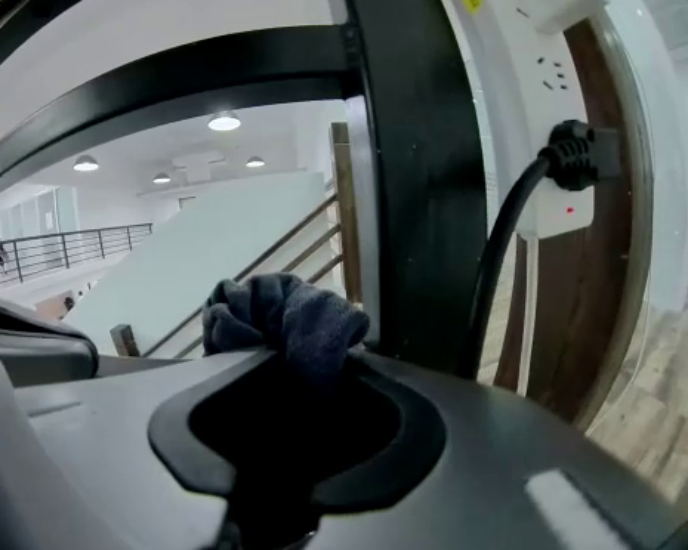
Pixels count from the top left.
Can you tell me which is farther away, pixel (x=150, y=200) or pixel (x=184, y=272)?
Pixel (x=150, y=200).
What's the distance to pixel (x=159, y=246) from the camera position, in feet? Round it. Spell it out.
Four feet.
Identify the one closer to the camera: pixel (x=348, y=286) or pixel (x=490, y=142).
Pixel (x=348, y=286).
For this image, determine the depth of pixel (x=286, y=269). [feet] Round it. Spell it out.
Five feet.
